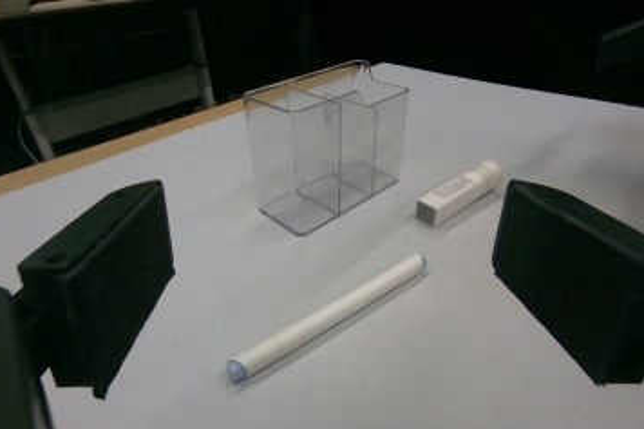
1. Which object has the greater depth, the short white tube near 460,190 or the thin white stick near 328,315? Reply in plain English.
Of the short white tube near 460,190 and the thin white stick near 328,315, the one sitting further away is the short white tube.
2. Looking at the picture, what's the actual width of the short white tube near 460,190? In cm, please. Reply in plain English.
The breadth of the short white tube near 460,190 is about 2.6 cm.
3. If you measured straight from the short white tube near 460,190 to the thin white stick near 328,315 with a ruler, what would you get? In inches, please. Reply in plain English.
Going straight from the short white tube near 460,190 to the thin white stick near 328,315 covers 6.3 in.
